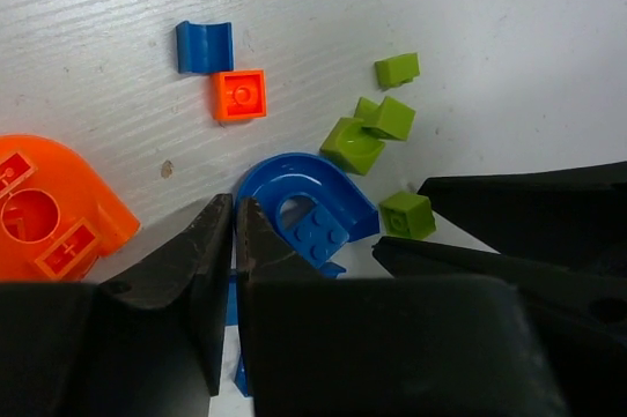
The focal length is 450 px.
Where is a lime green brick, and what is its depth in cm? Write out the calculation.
Pixel: (351, 148)
Edges: (332, 131), (374, 160)
Span in the image = sqrt((374 - 332)^2 + (160 - 131)^2) = 51 px
Actual span: about 1.9 cm
Depth = focal length * actual span / span in the image = 450 * 1.9 / 51 = 16.8 cm
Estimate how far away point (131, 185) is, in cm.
14.4
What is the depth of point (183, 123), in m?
0.150
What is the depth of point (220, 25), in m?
0.147
